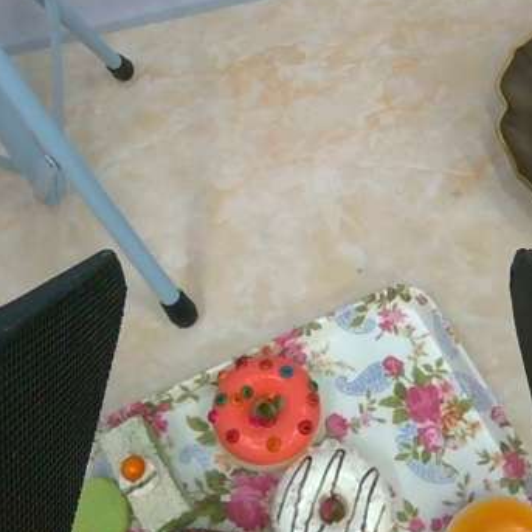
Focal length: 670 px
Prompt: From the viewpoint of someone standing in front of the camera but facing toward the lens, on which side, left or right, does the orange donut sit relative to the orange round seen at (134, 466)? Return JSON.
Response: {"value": "left"}

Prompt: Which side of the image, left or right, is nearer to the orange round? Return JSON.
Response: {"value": "left"}

